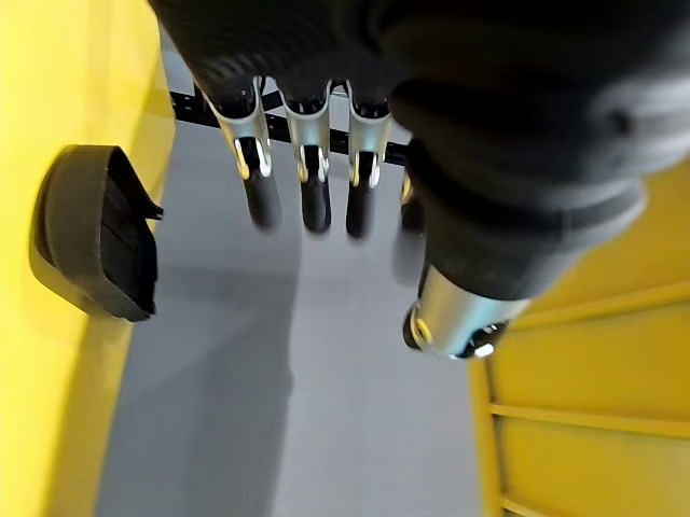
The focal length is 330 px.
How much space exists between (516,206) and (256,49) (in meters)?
0.066

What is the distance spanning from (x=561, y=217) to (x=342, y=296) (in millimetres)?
842

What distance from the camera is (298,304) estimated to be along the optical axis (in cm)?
84.9

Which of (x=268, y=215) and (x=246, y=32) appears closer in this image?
(x=246, y=32)

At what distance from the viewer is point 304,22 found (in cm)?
6.5

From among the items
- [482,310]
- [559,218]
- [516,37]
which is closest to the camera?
[516,37]

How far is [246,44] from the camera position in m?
0.072

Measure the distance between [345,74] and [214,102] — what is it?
60mm

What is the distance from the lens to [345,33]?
0.205 feet

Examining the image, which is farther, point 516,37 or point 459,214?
point 459,214

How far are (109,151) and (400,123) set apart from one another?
310 mm

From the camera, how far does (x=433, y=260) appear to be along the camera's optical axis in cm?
9.1

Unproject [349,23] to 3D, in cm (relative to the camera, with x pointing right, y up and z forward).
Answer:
(-0.1, 4.6, 6.1)

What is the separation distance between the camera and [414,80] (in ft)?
0.198

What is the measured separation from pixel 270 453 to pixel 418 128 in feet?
2.664

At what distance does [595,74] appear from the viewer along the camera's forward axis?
0.140 feet

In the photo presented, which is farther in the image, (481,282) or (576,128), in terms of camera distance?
(481,282)

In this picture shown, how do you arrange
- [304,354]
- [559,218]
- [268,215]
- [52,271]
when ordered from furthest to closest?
[304,354], [52,271], [268,215], [559,218]

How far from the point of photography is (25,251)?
0.222 meters

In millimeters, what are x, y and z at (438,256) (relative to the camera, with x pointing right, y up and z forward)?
(23, 3, 87)

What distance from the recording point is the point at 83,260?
0.250 metres

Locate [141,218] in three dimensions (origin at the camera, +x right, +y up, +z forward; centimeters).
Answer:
(-25.7, 6.0, 39.5)
